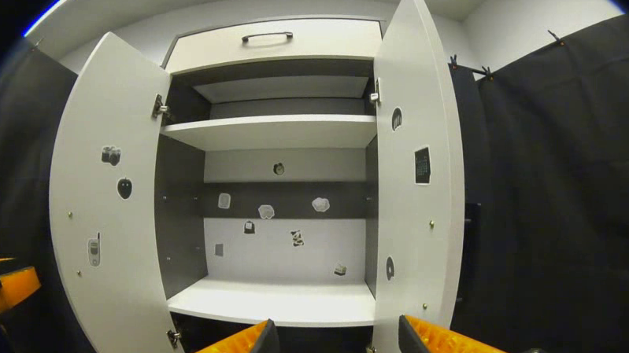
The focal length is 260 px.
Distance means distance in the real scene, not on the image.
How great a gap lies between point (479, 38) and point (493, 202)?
3.895ft

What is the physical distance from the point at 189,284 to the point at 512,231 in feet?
4.113

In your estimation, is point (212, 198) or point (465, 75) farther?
point (465, 75)

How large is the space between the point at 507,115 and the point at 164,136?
135.5cm

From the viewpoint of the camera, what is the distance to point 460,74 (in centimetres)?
106.8

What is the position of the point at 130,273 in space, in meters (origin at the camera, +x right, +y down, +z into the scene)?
(-0.364, 0.196, 0.356)

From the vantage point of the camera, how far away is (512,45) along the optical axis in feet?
2.784

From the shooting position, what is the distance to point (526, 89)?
0.781 meters

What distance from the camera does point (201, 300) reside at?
49.9cm

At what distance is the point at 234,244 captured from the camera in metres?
0.747

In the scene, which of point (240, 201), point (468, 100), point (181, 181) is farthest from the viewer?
point (468, 100)

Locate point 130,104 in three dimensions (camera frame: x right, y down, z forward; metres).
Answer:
(-0.368, -0.174, 0.386)

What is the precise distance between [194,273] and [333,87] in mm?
765

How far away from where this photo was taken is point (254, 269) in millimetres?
731

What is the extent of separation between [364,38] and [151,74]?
506 mm

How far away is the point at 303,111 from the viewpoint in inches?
31.40

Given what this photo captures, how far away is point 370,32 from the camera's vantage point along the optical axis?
537 millimetres

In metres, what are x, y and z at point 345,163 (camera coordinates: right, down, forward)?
(0.095, -0.045, 0.780)

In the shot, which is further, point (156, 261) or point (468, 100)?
point (468, 100)

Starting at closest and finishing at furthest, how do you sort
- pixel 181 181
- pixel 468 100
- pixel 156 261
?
pixel 156 261 → pixel 181 181 → pixel 468 100

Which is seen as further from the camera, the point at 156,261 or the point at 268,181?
the point at 268,181

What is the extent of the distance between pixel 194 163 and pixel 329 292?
0.572 metres

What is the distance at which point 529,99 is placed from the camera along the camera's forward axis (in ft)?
2.531
